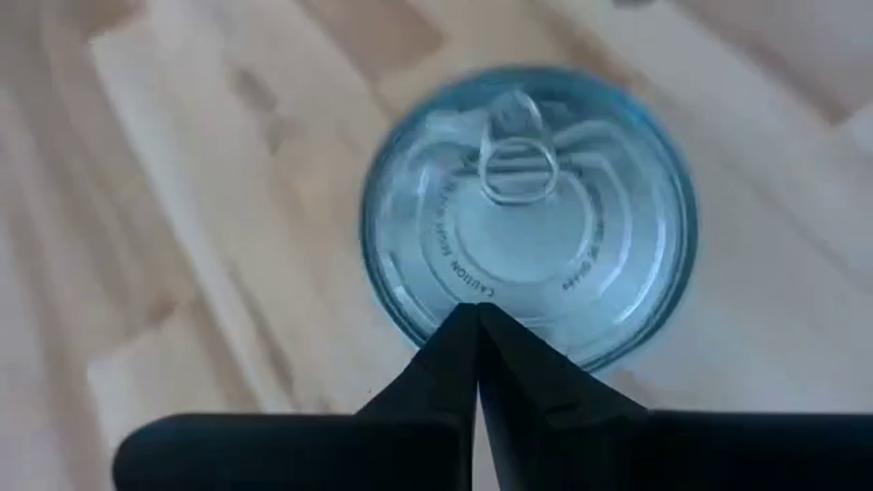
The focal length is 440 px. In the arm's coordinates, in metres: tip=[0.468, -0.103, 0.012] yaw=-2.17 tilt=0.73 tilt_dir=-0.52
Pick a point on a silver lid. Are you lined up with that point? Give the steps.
Silver lid: pixel (529, 212)
Spot straight below the gripper: (479, 340)
Gap right in the image ≈ 0.016 m
Gap up in the image ≈ 0.034 m
Image right, in the arm's axes = (cos(yaw), sin(yaw)) = (cos(-2.17), sin(-2.17)) = (-0.564, -0.826)
Image up, in the arm's axes = (-sin(yaw), cos(yaw)) = (0.826, -0.564)
Move = gap right * image right + gap up * image up = 0.016 * (-0.564, -0.826) + 0.034 * (0.826, -0.564) = (0.019, -0.032) m
New position = tip + move = (0.468, -0.103) + (0.019, -0.032) = (0.487, -0.135) m
Length of the move = sqrt(0.019^2 + (-0.032)^2) = 0.037 m
Lined up (within 0.02 m)? 0.037 >= 0.02, so no
